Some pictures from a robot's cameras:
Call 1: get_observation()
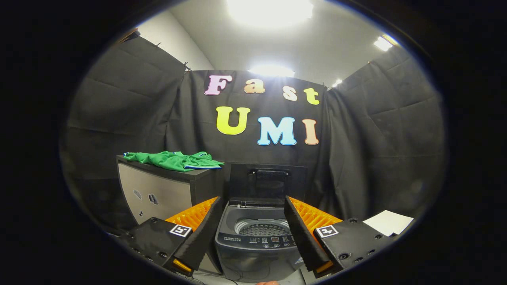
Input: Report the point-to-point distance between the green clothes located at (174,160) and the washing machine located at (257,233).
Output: 46.8 cm
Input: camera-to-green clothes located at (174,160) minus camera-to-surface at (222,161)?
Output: -78.8 cm
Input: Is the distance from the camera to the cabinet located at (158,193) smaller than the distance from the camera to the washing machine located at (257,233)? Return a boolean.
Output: true
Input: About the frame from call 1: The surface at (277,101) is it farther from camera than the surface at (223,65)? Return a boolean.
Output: false
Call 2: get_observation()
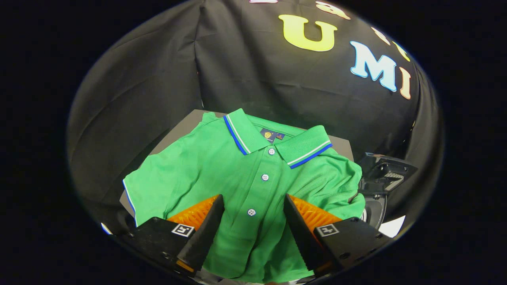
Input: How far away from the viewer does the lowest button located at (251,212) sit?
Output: 12.9 cm
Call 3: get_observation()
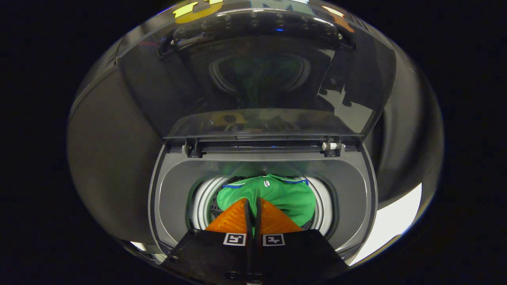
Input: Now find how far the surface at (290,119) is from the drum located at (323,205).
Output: 18.5 cm
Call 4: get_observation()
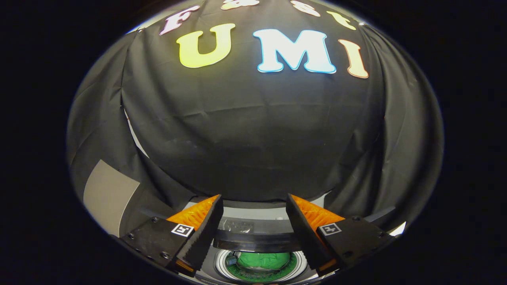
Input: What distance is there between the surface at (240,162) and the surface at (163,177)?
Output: 64.3 cm
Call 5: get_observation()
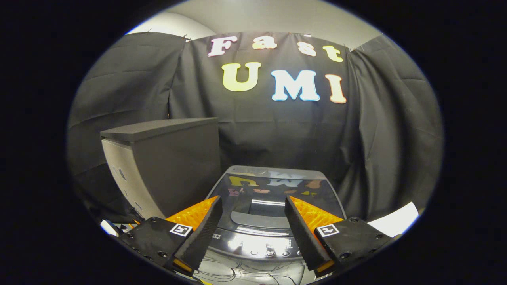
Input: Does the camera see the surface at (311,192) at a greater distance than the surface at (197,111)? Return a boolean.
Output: false
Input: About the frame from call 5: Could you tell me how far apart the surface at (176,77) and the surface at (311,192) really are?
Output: 134.0 cm
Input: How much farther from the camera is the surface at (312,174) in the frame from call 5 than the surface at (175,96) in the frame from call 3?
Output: 28.1 cm
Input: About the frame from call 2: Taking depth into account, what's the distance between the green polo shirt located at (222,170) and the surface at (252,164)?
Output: 4.2 cm
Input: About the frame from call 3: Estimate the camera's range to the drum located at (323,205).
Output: 19.3 cm
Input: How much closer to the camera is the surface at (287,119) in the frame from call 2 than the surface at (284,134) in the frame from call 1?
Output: 37.3 cm
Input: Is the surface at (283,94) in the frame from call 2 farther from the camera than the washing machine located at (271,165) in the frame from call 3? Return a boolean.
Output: true
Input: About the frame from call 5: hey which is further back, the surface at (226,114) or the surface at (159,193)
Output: the surface at (226,114)
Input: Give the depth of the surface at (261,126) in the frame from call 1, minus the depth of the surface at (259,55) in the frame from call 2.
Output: 67.3 cm
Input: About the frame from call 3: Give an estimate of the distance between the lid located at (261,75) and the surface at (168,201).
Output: 25.0 cm
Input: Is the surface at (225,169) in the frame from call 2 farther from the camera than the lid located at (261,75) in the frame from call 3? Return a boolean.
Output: true
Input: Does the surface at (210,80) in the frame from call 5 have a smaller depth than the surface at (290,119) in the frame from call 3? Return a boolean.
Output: false
